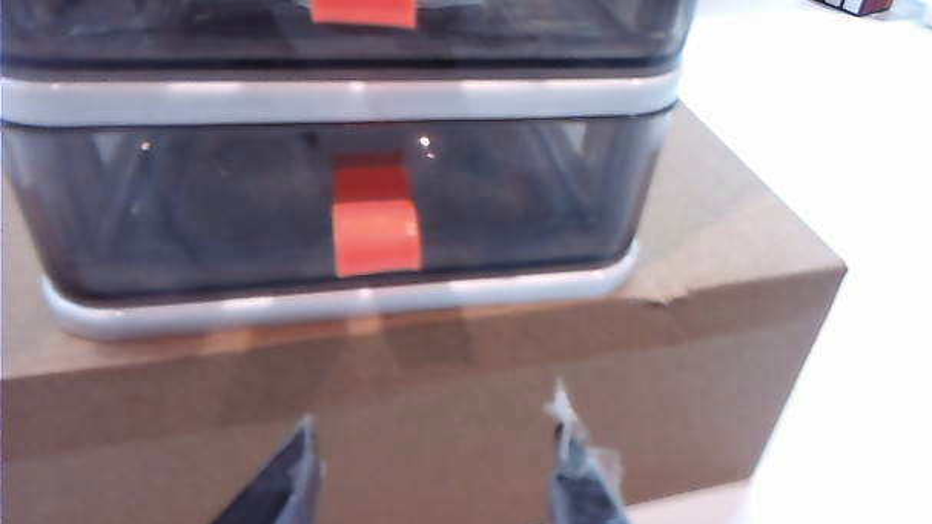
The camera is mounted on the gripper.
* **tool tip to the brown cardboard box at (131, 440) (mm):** 94
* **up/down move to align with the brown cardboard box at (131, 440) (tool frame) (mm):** down by 45
